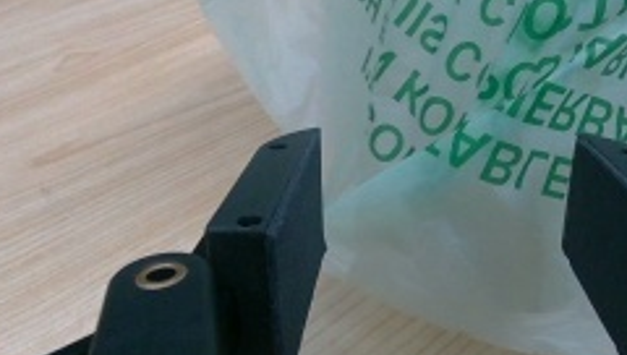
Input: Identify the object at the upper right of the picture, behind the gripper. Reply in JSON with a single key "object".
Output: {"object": "translucent plastic bag"}
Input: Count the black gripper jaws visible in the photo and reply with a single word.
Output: Two
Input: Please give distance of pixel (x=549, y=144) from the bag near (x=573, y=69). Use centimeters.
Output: ~2.0 cm.
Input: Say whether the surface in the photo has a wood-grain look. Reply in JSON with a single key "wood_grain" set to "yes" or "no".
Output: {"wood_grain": "yes"}
